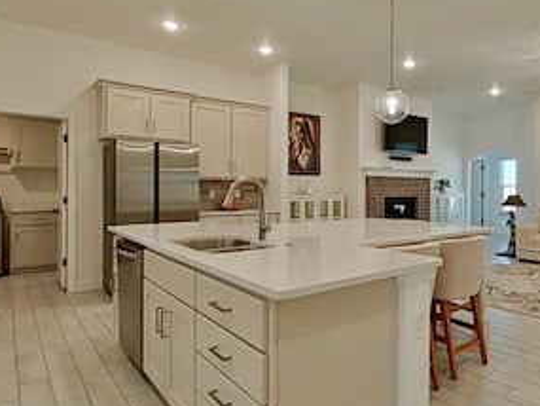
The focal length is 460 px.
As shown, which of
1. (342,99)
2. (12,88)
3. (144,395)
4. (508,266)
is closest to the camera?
(144,395)

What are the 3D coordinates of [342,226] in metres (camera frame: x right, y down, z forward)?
(0.56, 0.18, 3.42)

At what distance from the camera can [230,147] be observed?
619 centimetres

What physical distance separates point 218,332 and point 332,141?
20.3 feet

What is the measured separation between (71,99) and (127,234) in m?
3.00

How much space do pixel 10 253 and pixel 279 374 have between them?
6287 millimetres

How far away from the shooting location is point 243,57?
6.01 metres

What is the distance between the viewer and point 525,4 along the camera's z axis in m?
3.99

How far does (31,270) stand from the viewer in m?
6.83

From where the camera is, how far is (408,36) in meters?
5.02

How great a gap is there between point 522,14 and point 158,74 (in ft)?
13.5

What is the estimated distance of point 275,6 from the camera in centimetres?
440

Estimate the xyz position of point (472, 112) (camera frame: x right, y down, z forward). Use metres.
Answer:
(4.34, -1.91, 9.33)

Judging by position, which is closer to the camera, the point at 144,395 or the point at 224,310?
the point at 224,310

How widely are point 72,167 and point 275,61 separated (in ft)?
8.97

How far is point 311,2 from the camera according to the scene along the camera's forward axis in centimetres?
428

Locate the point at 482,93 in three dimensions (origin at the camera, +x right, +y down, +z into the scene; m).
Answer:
(3.69, -1.88, 7.58)

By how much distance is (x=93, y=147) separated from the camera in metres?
5.66

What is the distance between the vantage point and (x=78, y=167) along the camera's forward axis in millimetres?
5576

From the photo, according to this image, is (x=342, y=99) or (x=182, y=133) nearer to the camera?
(x=182, y=133)

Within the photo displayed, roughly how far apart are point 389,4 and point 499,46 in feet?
6.08

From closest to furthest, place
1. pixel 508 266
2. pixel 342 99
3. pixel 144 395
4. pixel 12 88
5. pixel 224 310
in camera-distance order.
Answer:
pixel 224 310 → pixel 144 395 → pixel 12 88 → pixel 508 266 → pixel 342 99
